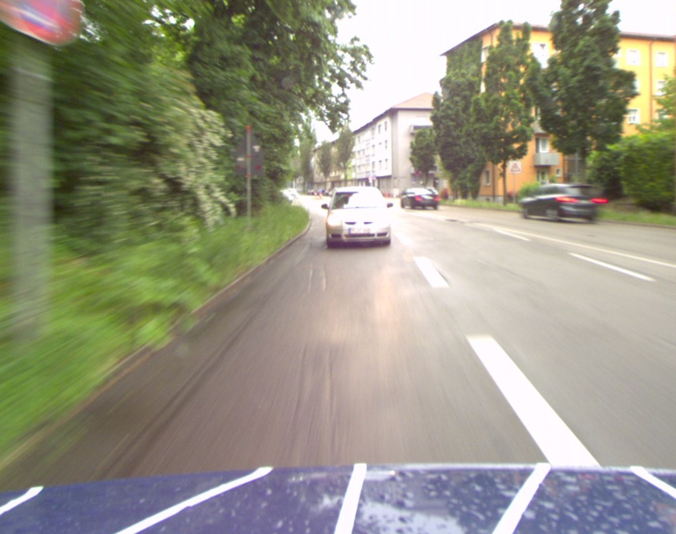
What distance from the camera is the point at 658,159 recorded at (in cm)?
2237

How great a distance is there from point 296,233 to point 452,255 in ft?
19.6

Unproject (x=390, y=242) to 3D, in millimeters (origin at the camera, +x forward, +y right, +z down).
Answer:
(15293, 1503, -744)

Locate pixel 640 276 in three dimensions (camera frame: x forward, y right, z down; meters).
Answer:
(9.09, 5.17, 0.14)

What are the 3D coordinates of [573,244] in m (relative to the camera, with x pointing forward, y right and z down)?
(13.70, 6.08, -0.61)

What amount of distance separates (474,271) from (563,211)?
12222mm

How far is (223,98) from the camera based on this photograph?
1611 centimetres

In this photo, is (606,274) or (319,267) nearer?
(606,274)

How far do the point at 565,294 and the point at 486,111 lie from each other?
95.0ft

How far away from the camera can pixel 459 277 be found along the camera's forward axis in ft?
31.3

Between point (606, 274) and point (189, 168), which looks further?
point (189, 168)

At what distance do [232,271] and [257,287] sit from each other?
2.15ft

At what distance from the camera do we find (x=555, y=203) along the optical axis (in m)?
21.1

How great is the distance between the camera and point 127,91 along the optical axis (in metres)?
8.87

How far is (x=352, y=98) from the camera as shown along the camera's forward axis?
22.9 metres

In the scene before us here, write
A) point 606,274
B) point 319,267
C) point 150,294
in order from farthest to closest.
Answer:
point 319,267 → point 606,274 → point 150,294

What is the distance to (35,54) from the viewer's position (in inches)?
151

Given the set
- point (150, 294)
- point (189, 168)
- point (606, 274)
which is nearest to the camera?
point (150, 294)

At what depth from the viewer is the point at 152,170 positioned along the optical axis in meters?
10.8

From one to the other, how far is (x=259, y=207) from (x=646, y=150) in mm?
17221

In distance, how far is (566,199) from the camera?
20.0 m

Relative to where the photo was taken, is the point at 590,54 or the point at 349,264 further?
the point at 590,54

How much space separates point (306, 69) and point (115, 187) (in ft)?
40.4
